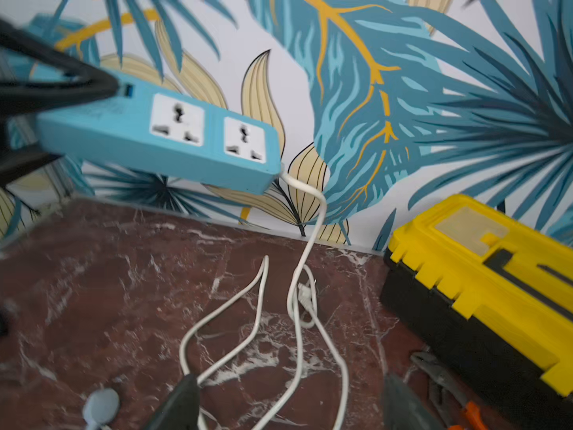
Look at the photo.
To slide the blue power strip @ column 161, row 136 toward the centre of the photo, which side of it should I push, right or left?
left
A gripper sweeps horizontally across the image from the left edge to the right edge. Which does it pass first, the blue power strip @ column 161, row 136 or the plug @ column 305, row 294?
the blue power strip
